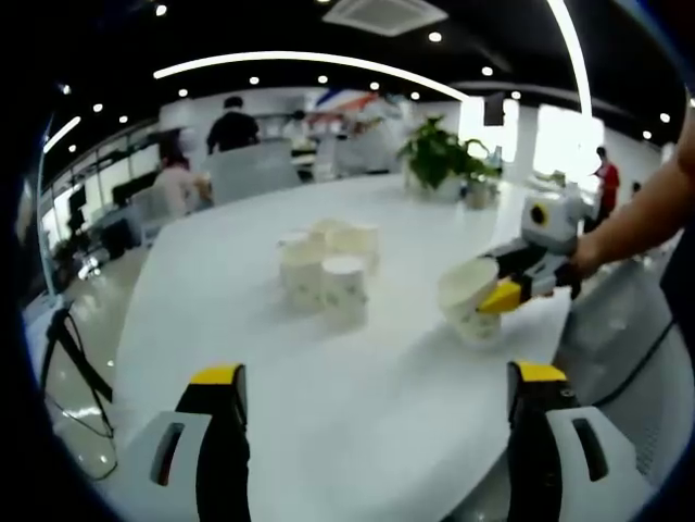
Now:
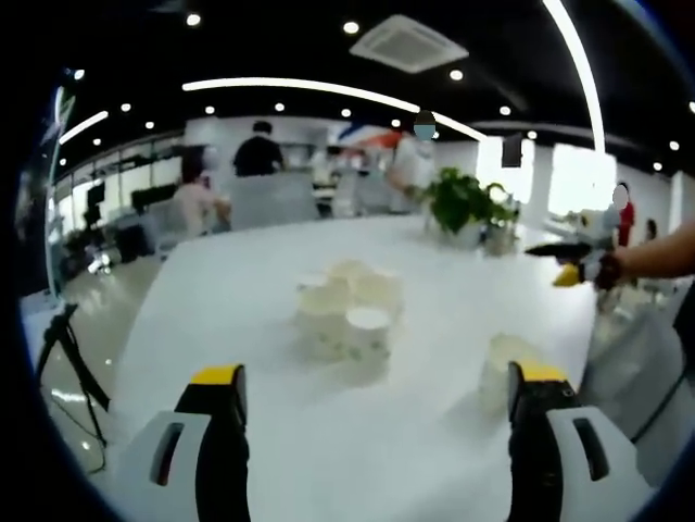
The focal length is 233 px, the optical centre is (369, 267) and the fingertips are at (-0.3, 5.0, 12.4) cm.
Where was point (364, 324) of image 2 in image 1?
[339, 270]
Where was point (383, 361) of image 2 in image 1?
[362, 306]
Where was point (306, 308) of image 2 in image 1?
[285, 261]
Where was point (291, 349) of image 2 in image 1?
[278, 307]
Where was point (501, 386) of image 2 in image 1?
[478, 323]
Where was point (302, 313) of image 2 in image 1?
[283, 268]
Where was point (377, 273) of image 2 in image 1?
[354, 227]
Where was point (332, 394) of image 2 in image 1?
[317, 342]
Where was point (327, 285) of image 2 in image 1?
[306, 240]
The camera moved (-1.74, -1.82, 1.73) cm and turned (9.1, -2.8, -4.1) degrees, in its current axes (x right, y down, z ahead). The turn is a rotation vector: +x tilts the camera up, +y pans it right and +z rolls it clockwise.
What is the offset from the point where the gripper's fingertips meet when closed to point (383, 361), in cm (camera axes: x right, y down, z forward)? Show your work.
In image 1: (362, 306)
Lens distortion: too large to triangulate
Depth by eye ≈ 25.9 cm
Right of the camera ≈ 1.7 cm
Down from the camera ≈ 11.1 cm
From the fingertips = (right, down, depth) - fingertips = (1.7, 11.1, 25.9) - (-0.3, 5.0, 12.4) = (2.0, 6.1, 13.5) cm
Between the fingers? no
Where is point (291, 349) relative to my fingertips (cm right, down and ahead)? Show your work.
In image 1: (278, 307)
Lens distortion: too large to triangulate
Depth by eye ≈ 30.7 cm
Right of the camera ≈ -11.3 cm
Down from the camera ≈ 11.8 cm
From the fingertips = (right, down, depth) - fingertips = (-11.3, 11.8, 30.7) - (-0.3, 5.0, 12.4) = (-11.0, 6.8, 18.3) cm
Between the fingers? no
